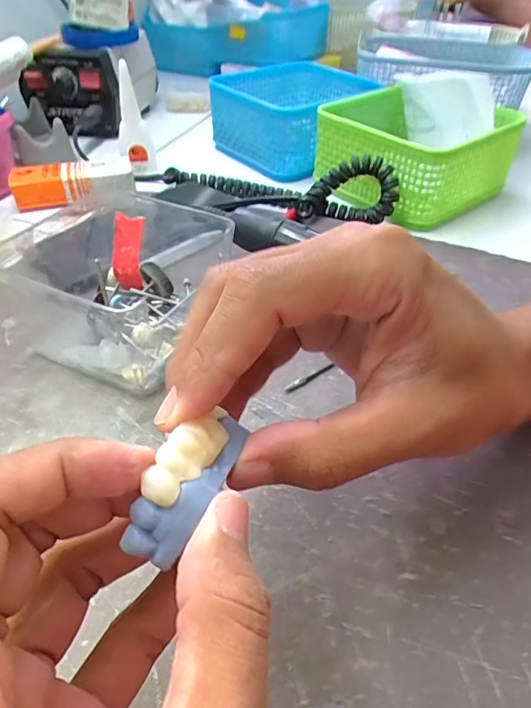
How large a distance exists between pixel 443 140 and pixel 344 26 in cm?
32.0

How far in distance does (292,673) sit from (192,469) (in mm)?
92

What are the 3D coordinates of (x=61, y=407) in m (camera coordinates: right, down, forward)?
(-0.104, 0.027, 0.257)

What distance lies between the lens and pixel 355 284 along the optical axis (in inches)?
5.49

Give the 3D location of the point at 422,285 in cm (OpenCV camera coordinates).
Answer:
(4.6, -2.0, 14.7)

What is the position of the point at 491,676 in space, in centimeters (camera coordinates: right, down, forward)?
(7.5, 10.7, 16.8)

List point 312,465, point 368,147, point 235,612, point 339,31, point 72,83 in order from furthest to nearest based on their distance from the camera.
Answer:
point 339,31
point 72,83
point 368,147
point 312,465
point 235,612

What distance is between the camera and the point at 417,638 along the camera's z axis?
176mm

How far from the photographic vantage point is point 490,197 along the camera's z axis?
43.7cm

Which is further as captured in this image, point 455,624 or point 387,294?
point 455,624

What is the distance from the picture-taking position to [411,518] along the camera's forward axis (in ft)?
0.688

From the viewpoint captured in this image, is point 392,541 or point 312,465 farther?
point 392,541

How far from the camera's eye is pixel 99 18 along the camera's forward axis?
0.484m

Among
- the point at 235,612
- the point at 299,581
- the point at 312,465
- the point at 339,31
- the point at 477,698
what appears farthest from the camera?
the point at 339,31

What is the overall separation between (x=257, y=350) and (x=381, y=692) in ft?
0.400

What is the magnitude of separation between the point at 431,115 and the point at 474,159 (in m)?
0.089

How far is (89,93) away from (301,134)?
23.1 cm

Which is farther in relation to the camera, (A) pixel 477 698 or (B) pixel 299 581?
(B) pixel 299 581

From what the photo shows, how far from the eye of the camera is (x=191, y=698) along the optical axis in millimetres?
93

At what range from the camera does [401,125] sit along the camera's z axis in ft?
1.616

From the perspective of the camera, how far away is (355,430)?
14.4 centimetres

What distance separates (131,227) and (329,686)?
0.244 meters

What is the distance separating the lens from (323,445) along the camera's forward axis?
0.140 metres
